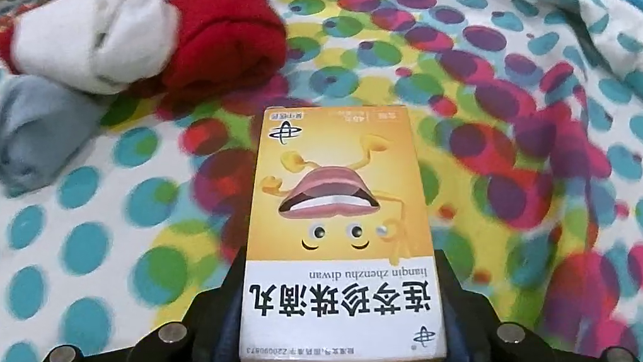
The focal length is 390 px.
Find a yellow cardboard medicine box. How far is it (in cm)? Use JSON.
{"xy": [340, 230], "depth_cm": 10.3}
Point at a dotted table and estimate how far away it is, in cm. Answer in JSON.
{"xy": [46, 274], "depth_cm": 12.2}
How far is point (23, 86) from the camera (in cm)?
12.6
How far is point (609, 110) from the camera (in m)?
0.18
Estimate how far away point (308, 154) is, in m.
0.12
